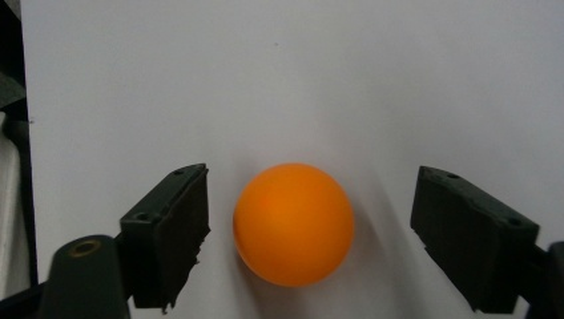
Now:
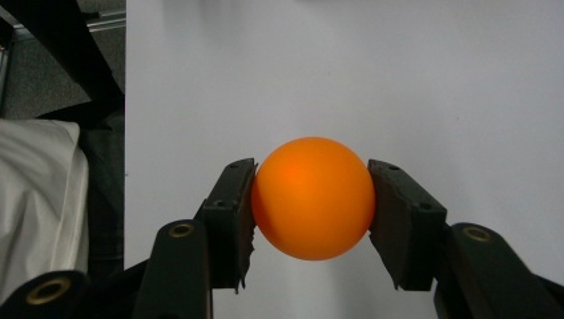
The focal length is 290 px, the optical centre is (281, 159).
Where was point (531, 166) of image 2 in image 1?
out of view
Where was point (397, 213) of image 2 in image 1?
on the gripper
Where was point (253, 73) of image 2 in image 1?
out of view
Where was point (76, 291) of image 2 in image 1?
on the gripper
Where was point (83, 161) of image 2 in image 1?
[9, 148]
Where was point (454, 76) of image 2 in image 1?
out of view
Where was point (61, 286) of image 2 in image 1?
on the gripper
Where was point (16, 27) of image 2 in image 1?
out of view
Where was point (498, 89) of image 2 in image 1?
out of view
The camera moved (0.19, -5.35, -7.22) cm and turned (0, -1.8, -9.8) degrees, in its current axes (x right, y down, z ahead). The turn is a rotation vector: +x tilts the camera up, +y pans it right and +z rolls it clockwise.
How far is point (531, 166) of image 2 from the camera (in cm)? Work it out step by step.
Match in image 1: out of view, so can't triangulate
Depth ≈ 20.6 cm
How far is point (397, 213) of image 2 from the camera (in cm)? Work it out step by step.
Match in image 1: it moves with the camera, so can't triangulate
Depth ≈ 7.6 cm
